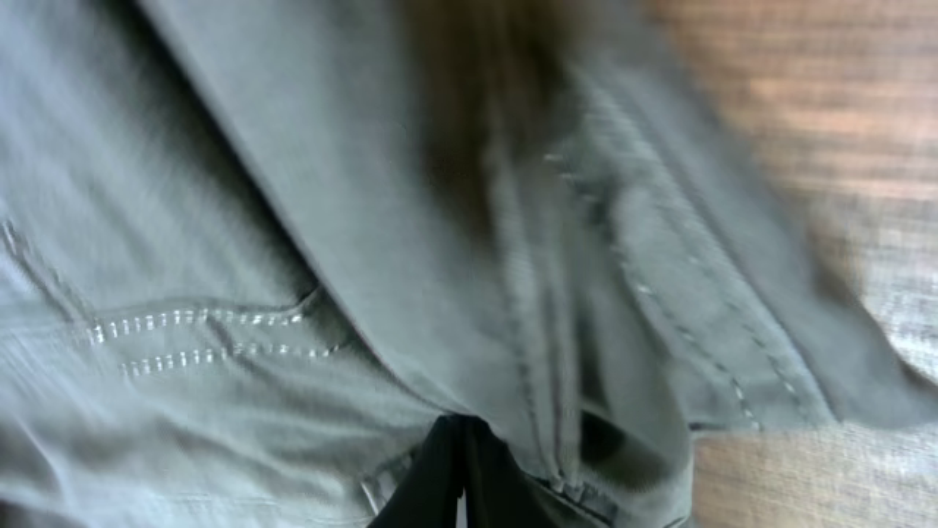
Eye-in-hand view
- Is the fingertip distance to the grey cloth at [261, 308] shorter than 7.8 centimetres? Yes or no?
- yes
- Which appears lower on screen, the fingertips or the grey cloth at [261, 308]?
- the fingertips
